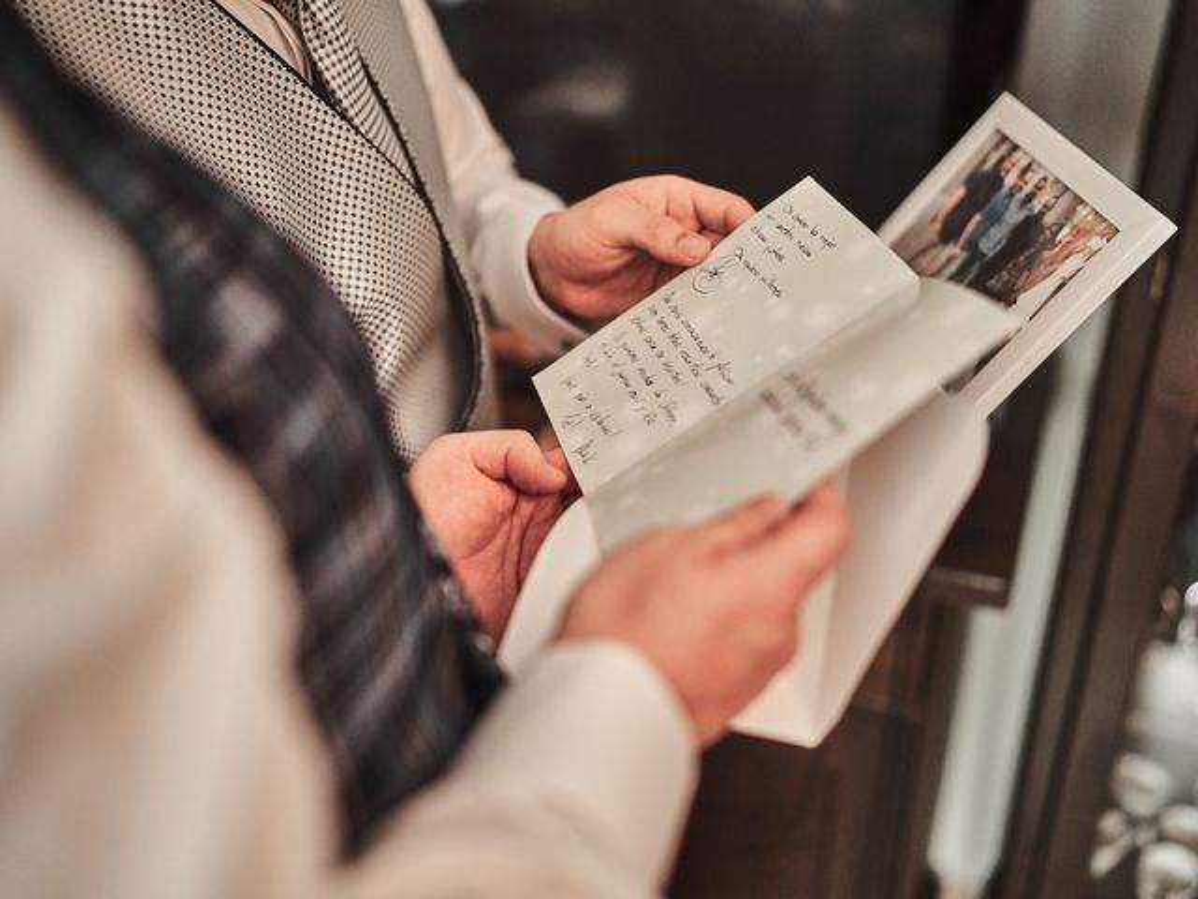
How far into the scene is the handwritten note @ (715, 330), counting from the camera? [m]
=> 0.70 m
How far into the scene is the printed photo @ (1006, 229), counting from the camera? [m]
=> 0.71 m
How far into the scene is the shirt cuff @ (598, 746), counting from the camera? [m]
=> 0.51 m
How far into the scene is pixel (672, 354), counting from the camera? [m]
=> 0.71 m
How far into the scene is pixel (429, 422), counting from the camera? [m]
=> 0.81 m
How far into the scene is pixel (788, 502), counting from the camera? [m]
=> 0.58 m
